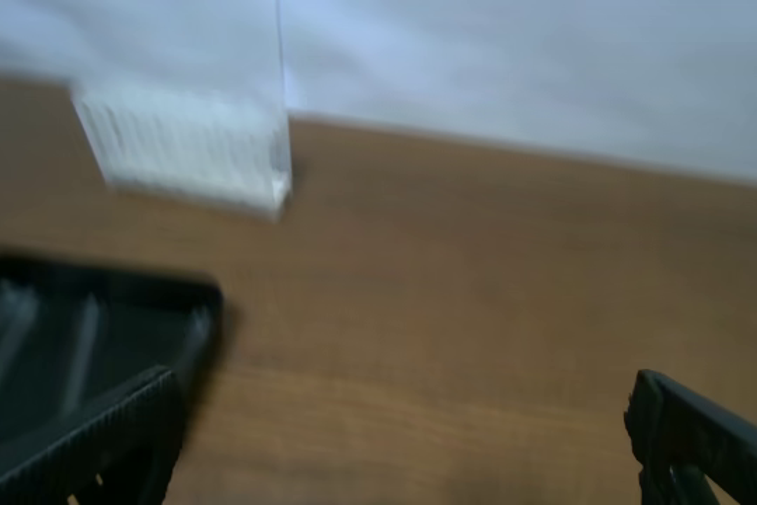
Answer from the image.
With respect to the gripper tips, the lateral displacement of the white perforated plastic rack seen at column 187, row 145 is 0.21 m to the left.
Moving straight along its axis, the tool tip reaches the level of the white perforated plastic rack after 0.35 m.
